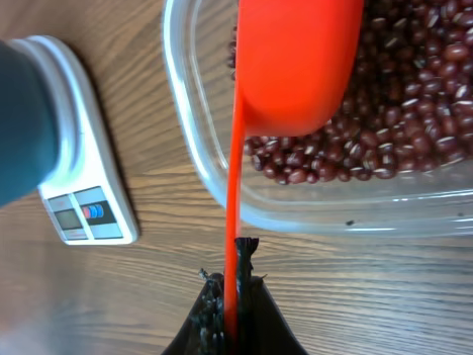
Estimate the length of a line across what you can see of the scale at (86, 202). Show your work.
Physical span ≈ 21.1 cm
Edge pixels: (31, 37), (100, 244)
Span in pixels = √((100 - 31)² + (244 - 37)²) = 218 px
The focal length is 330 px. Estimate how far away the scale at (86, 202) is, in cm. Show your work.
Depth = focal length × physical span / span in pixels = 330 × 21.1 / 218 = 31.9 cm
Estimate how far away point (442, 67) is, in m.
0.12
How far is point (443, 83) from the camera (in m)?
0.12
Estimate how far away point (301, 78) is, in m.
0.10
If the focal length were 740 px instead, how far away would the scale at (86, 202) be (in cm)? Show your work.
Depth = focal length × physical span / span in pixels = 740 × 21.1 / 218 = 71.6 cm
